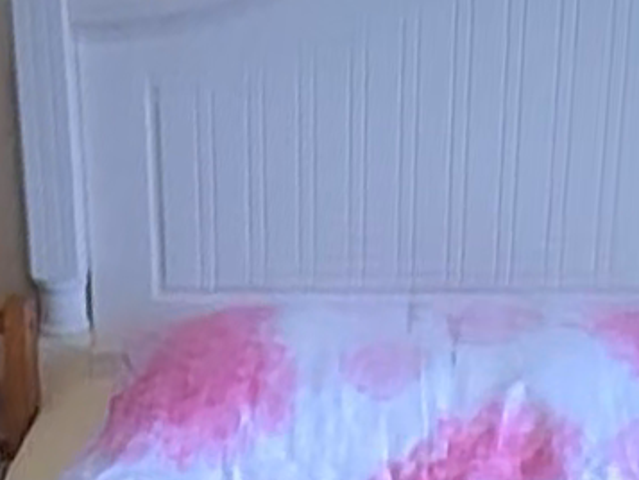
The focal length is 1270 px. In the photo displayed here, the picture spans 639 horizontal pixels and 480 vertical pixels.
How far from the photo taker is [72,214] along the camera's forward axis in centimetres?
166.2

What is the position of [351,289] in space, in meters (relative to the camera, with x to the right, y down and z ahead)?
(0.043, 0.065, 1.668)

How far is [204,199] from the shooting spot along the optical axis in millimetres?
1663

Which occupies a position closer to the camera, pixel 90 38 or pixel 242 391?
pixel 242 391

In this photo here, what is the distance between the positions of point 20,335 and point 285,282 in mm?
356

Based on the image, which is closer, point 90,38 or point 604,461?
point 604,461

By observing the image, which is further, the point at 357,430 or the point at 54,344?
the point at 54,344

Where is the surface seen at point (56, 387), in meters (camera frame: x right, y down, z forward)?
(-0.343, 0.193, 1.646)

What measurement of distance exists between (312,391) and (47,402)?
460mm

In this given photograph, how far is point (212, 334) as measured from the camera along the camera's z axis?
1.431 m

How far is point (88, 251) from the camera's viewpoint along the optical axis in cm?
168.4

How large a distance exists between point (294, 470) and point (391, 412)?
13.1 centimetres

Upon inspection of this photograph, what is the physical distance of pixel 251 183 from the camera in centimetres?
164.1

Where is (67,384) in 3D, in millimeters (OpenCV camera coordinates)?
(-328, 187, 1640)

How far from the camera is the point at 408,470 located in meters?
1.295

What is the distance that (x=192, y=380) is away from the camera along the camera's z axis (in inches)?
53.59

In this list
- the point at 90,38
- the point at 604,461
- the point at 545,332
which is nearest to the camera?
the point at 604,461

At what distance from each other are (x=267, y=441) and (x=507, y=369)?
27.4 centimetres

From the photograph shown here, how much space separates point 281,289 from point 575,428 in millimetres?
520

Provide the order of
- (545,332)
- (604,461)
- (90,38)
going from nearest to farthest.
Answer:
(604,461) < (545,332) < (90,38)

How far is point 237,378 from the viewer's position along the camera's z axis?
1.365 metres

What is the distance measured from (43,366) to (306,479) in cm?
51.6

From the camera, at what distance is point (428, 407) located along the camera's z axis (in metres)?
1.335
